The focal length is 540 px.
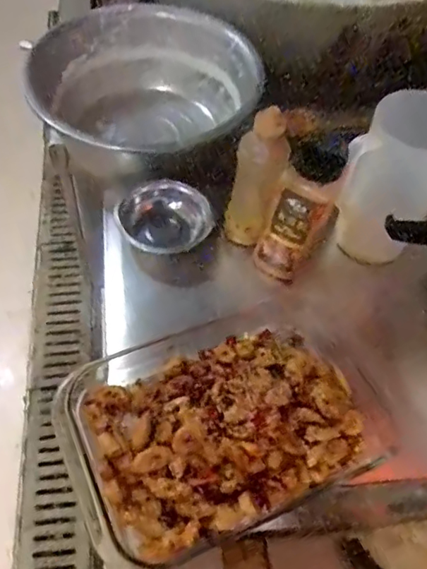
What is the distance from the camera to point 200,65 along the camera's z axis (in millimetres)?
995

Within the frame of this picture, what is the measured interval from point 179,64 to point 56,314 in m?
0.82

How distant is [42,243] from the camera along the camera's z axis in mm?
1641

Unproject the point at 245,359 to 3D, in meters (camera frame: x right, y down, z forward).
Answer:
(0.040, 0.095, 0.690)

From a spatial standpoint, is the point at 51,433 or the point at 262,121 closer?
the point at 262,121

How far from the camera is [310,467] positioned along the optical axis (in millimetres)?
635

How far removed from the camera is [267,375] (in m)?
0.66

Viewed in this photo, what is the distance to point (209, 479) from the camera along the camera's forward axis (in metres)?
0.60

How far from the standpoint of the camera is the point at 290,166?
2.378 feet

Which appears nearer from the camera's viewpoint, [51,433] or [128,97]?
[128,97]

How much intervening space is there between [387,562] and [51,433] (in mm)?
906

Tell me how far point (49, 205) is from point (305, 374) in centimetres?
122.9

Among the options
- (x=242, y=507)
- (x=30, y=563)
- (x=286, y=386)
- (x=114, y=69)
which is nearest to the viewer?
(x=242, y=507)

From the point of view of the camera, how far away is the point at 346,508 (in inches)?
26.65

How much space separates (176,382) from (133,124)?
566 mm

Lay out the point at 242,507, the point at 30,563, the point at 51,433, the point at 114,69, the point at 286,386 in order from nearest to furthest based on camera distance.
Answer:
the point at 242,507
the point at 286,386
the point at 114,69
the point at 30,563
the point at 51,433

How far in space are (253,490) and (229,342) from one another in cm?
18.7

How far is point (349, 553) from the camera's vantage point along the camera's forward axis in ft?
2.21

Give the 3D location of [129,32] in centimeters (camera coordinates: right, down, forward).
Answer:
(-14.7, -44.1, 92.9)

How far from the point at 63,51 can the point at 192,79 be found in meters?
0.24

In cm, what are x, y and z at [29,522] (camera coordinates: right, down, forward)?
(-43.1, 55.7, 124.9)

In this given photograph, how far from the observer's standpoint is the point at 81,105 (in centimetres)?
104.7

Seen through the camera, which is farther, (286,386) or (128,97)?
(128,97)
